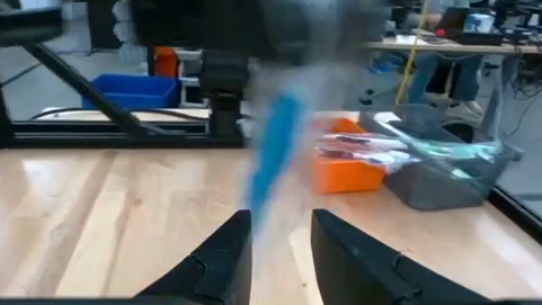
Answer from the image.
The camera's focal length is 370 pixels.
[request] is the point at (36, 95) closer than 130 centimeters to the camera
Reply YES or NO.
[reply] NO.
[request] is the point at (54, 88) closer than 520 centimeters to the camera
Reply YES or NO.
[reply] YES.
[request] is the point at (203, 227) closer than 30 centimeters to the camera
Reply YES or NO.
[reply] NO.
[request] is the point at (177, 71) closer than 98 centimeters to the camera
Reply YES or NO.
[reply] NO.
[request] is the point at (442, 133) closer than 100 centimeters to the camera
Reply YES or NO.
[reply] YES.
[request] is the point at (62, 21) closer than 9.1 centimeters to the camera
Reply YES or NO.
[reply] NO.
